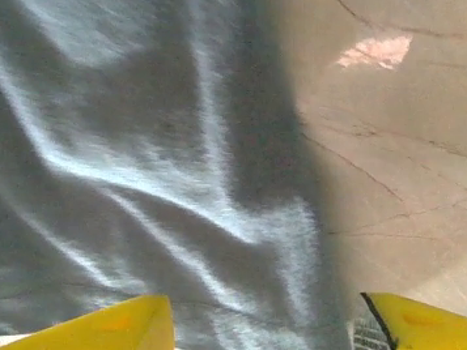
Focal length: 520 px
Along the gripper's pointing direction, how far is the fingertip plane from the grey cloth at column 71, row 131? Use centimetres. A rough figure will do.
4 cm.
Sideways, where's the grey cloth at column 71, row 131 compared to the fingertips? Use centimetres. A rough figure will do.
Left by 5 cm.
